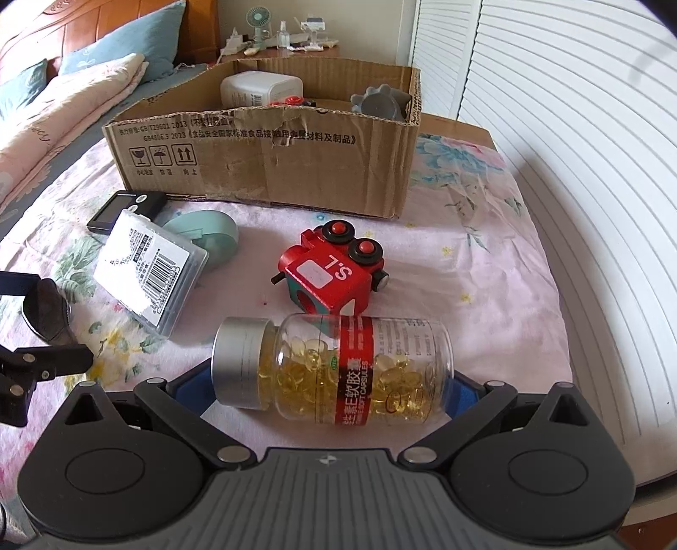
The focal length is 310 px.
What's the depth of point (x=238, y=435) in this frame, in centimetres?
It's about 13.1 cm away.
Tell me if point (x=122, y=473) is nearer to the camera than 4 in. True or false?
true
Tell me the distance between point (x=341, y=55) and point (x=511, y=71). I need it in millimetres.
Estimated: 1089 mm.
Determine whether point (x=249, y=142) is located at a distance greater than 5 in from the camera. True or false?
true
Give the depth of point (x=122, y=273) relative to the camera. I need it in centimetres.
16.8 cm, roughly.
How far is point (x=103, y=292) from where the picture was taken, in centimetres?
It's roughly 18.0 cm from the lens.
